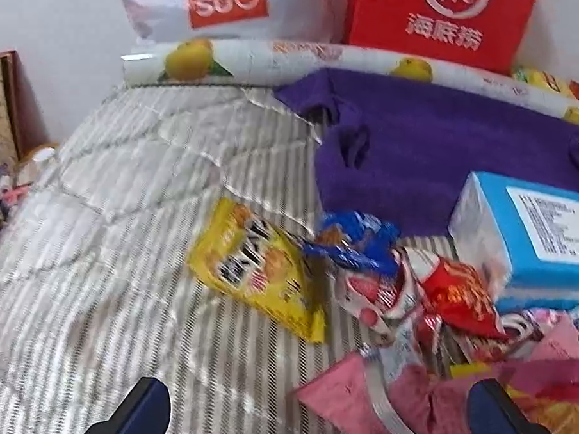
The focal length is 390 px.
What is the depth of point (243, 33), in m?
0.376
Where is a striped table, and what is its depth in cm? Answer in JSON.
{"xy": [82, 278], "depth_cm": 22.4}
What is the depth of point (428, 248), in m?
0.279
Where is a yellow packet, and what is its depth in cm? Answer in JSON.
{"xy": [259, 271], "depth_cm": 20.4}
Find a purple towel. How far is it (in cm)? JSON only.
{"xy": [428, 150], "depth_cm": 36.5}
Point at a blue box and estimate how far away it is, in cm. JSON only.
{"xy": [556, 239], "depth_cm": 21.8}
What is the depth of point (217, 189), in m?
0.293
